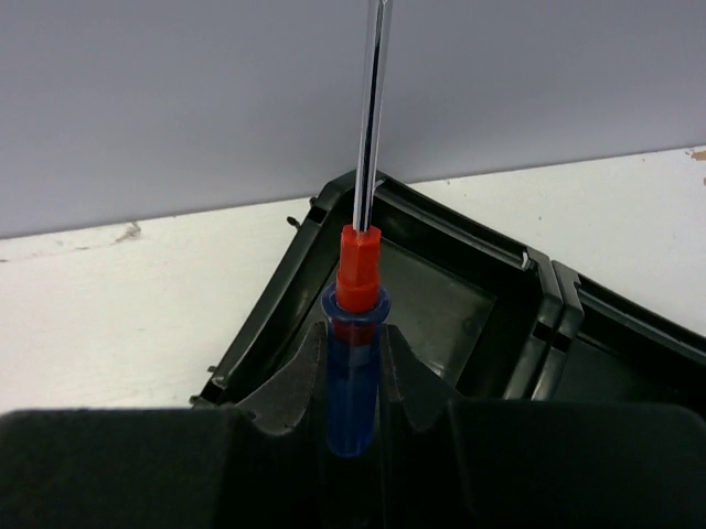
Operator: does the surface at (221,245) exceed 63 centimetres in distance from the camera
Answer yes or no.
Robot: no
Operator: In the actual world, the surface at (570,75) is how far from the surface at (312,161) in centimetres?
Robot: 14.5 centimetres
Operator: Going by depth from the camera, is the surface at (314,444) the nearer one relative to the surface at (537,435)? Answer yes or no.
Robot: no
Operator: i need the depth for the surface at (570,75)
Give it in centimetres.
Robot: 21.9 centimetres
Operator: If I'm looking through this camera, how far away is the surface at (361,473) in centimetres?
Robot: 22.8 centimetres
Operator: Estimate depth: the surface at (312,161). Give it in centimetres.
Robot: 25.6 centimetres
Operator: Depth reading at the surface at (255,213) in centimetres?
Robot: 28.5 centimetres
